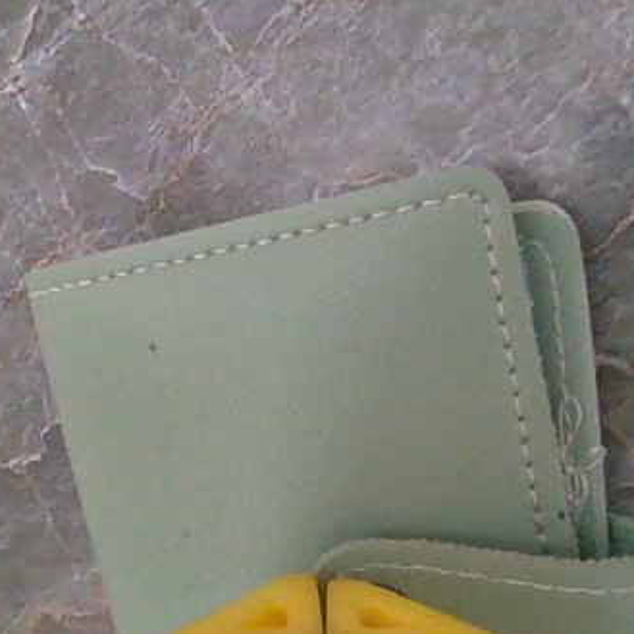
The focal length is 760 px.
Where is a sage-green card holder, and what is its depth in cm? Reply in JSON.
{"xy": [338, 386], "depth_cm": 9.5}
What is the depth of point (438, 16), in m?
0.10
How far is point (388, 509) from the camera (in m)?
0.10
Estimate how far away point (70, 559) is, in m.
0.14
